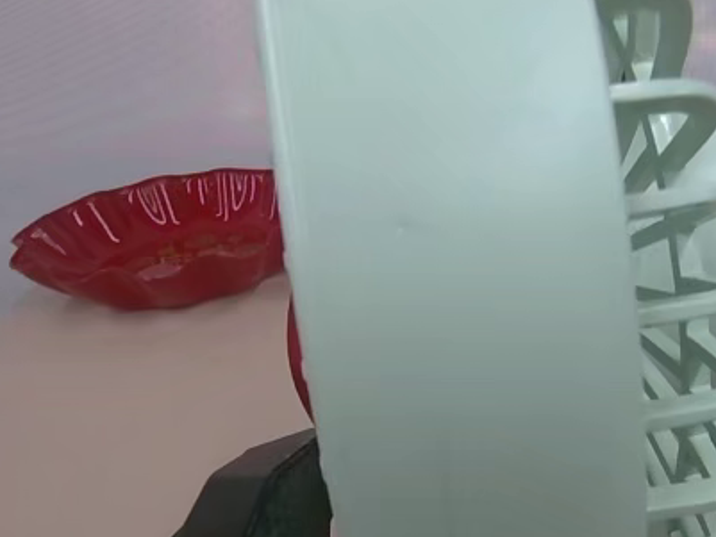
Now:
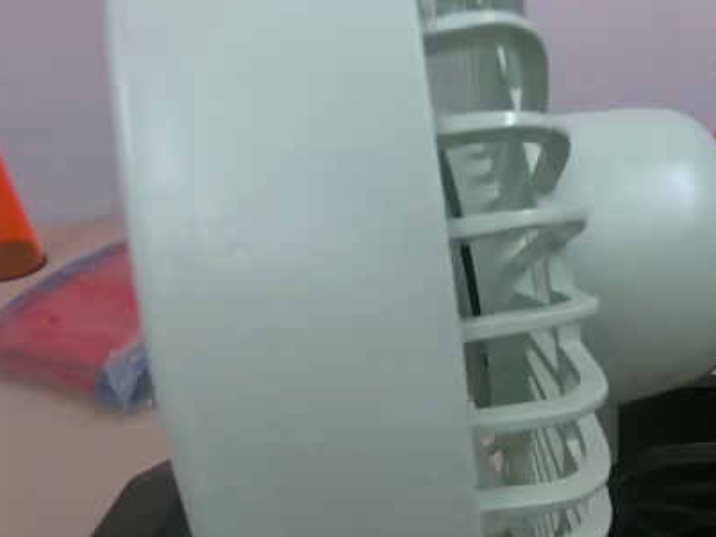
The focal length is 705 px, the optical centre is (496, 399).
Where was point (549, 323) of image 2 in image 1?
moved
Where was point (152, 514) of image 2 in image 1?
on the gripper
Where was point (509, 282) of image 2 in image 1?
moved
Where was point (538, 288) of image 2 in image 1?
moved
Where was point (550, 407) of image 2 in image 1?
moved
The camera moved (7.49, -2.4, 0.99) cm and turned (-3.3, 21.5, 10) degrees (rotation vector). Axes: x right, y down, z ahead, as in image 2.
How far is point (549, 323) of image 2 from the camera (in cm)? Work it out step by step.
Same point in image 1: it moved, so can't triangulate
Depth ≈ 7.1 cm
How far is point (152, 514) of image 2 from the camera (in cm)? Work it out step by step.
Same point in image 1: it moves with the camera, so can't triangulate
Depth ≈ 6.8 cm
